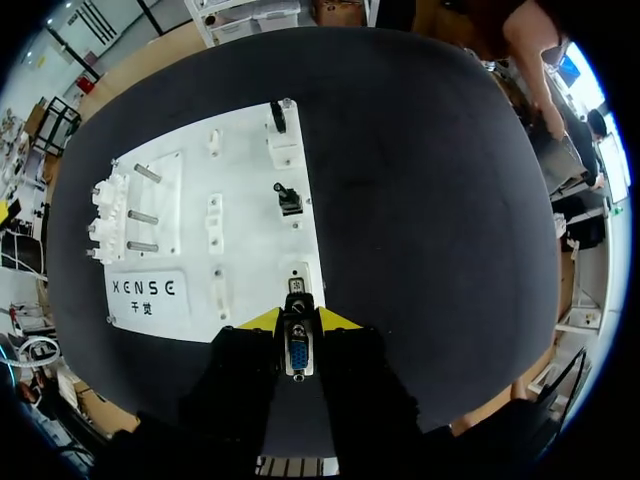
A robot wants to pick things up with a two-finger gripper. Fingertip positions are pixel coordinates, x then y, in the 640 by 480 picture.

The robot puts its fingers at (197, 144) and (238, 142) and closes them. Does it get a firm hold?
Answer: Yes

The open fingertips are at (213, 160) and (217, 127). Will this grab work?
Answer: Yes

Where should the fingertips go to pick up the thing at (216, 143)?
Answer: [[204, 145], [229, 141]]

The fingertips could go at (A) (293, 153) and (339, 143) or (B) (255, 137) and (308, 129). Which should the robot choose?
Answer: B

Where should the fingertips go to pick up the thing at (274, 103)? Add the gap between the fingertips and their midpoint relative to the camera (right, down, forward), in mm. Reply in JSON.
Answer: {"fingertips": [[256, 133], [306, 126]], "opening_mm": 47, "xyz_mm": [-25, -96, 178]}

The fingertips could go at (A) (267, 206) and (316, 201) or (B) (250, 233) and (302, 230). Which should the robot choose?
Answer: A

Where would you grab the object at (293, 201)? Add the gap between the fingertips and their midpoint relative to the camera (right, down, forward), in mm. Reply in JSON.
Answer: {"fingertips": [[270, 214], [313, 197]], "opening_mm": 41, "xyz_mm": [-14, -24, 182]}

